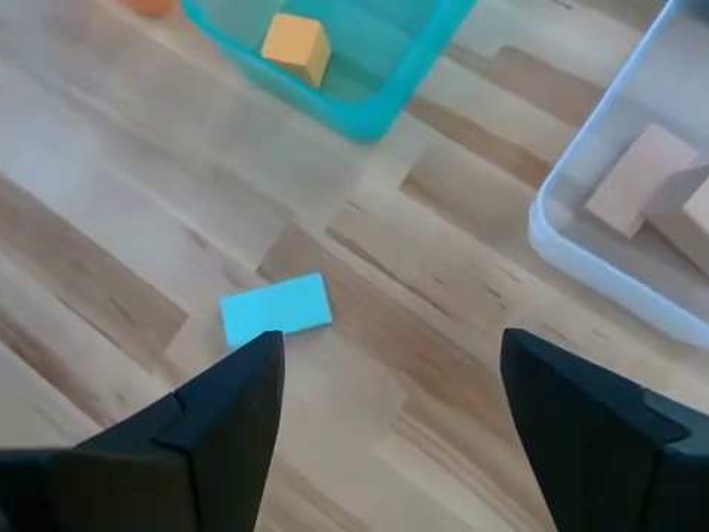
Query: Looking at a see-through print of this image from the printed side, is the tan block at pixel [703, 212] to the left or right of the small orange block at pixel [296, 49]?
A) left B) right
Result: B) right
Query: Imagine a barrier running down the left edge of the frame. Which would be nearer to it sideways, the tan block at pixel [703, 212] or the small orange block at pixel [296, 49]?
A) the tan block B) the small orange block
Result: B) the small orange block
